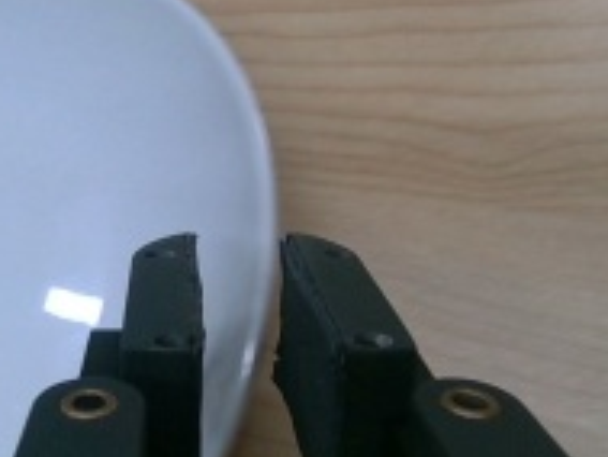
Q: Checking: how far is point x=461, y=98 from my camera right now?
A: Its depth is about 16.5 cm.
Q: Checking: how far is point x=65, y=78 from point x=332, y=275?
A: Looks like 11.6 cm.
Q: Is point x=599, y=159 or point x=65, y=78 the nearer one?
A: Point x=599, y=159 is closest.
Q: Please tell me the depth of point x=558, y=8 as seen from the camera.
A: Roughly 17.2 cm from the viewpoint.
